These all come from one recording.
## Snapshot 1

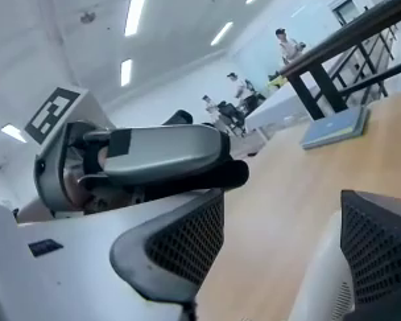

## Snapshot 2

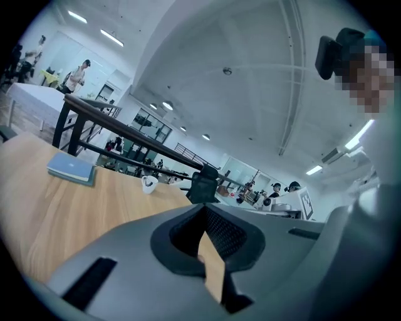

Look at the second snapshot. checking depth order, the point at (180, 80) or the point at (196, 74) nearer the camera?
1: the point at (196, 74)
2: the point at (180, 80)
1
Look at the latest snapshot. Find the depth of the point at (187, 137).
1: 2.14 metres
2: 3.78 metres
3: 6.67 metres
3
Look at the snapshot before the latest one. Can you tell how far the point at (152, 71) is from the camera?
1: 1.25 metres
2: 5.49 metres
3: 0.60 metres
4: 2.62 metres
2
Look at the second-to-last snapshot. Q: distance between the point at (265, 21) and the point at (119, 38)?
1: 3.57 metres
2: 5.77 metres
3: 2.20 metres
1
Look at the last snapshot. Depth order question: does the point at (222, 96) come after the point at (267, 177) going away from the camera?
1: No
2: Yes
1
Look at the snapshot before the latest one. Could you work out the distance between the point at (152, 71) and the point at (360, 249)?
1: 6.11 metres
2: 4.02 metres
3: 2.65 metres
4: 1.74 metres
1
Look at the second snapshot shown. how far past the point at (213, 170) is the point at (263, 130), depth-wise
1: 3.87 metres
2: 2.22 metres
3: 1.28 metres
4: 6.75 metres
2
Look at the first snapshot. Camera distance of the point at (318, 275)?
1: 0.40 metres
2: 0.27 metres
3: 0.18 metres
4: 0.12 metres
2
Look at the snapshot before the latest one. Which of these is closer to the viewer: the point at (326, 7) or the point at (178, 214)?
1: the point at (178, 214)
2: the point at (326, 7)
1
